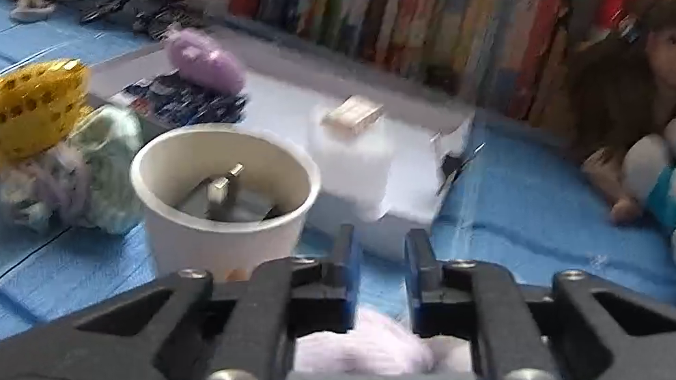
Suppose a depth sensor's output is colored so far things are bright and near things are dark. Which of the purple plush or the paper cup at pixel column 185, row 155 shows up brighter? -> the purple plush
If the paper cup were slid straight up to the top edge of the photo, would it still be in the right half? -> no
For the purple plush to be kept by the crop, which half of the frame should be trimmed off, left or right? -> right
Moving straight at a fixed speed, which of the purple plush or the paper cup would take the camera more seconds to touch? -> the purple plush
